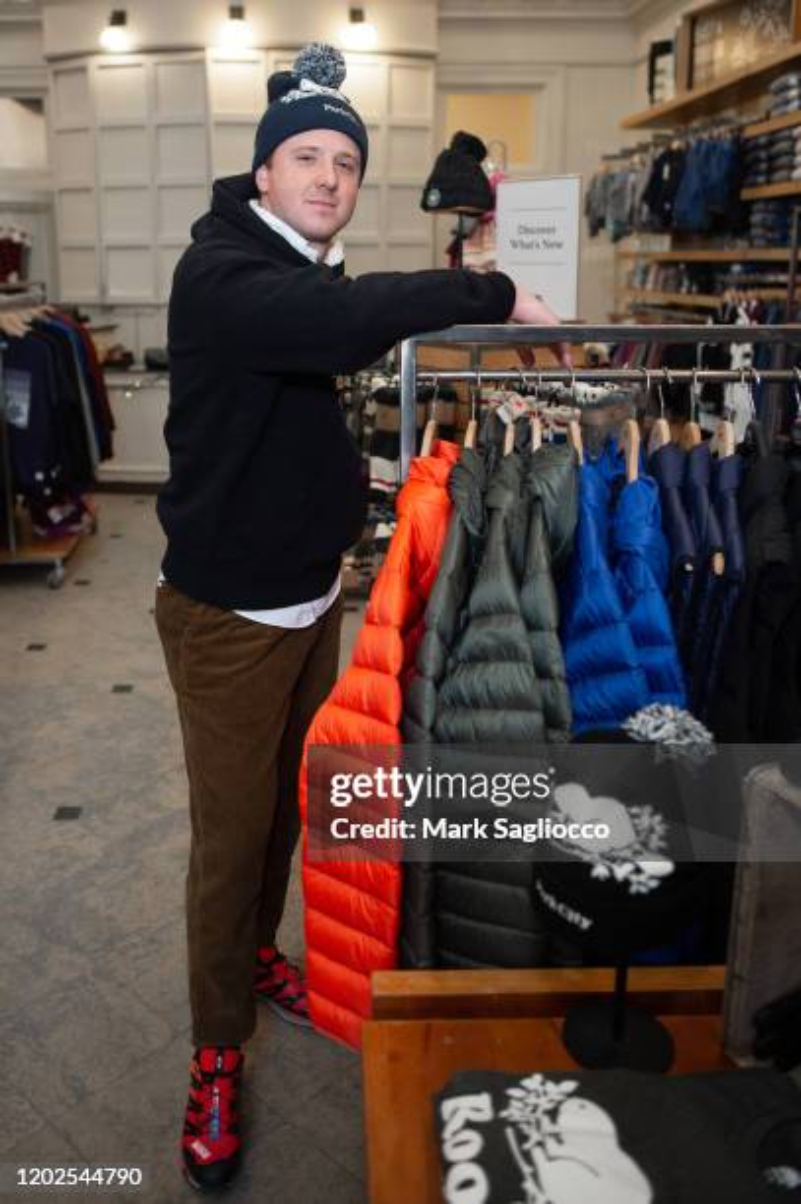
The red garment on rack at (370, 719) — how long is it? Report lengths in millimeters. 840
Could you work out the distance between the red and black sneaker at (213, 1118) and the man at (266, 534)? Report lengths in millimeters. 946
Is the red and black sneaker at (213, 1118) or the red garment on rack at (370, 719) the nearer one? red garment on rack
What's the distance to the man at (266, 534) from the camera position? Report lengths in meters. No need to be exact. 2.42
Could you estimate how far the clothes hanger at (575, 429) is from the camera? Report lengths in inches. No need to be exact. 101
